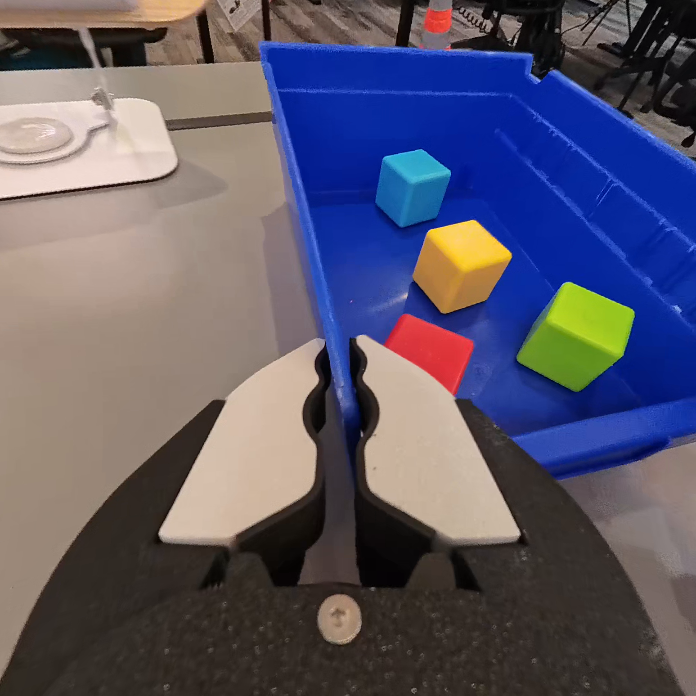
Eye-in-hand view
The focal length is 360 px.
The estimated depth of the yellow cube located at [461, 264] from the camera is 223 millimeters.
The vector from the spot at pixel [290, 20] to the light blue cube located at [412, 187] has a length of 3766 millimeters.
The segment joining the blue bin located at [427, 75] and the green cube located at [577, 334] has a length of 226 millimeters.
The image puts the light blue cube located at [412, 187] at a depth of 280 millimeters.
Looking through the camera, the red cube located at [429, 349] is about 183 millimeters away.
In the comparison between the table located at [100, 309] and the blue bin located at [427, 75], the closer to the camera is the table.
As the crow flies, the spot at pixel [263, 206] to the spot at pixel [235, 375] is 175 millimeters.
In the real scene, the red cube located at [429, 349] and the yellow cube located at [461, 264] are separated by 70 millimeters, point to point.
